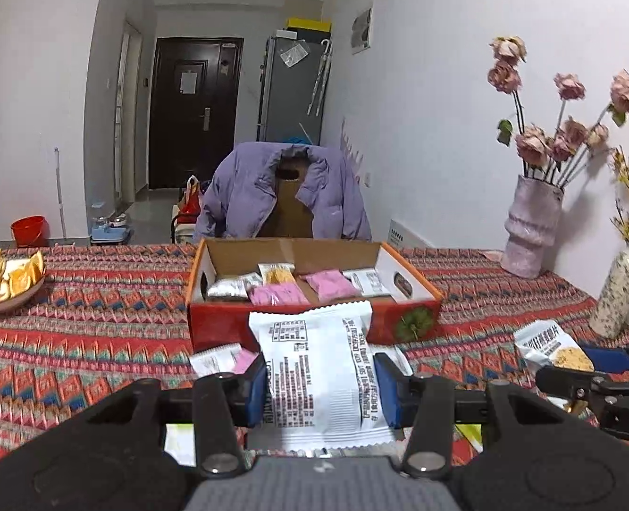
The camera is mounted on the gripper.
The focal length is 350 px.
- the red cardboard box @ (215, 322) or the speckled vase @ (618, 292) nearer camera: The red cardboard box.
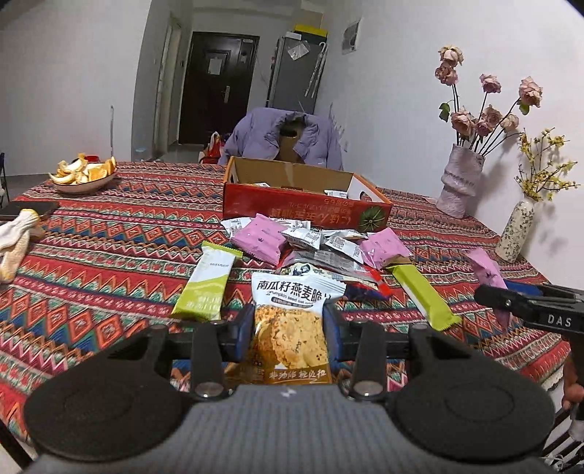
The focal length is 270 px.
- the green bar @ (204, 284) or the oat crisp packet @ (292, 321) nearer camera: The oat crisp packet.
